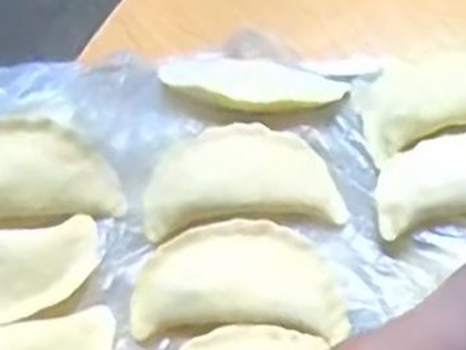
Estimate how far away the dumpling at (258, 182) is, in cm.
45.9
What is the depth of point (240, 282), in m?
0.419
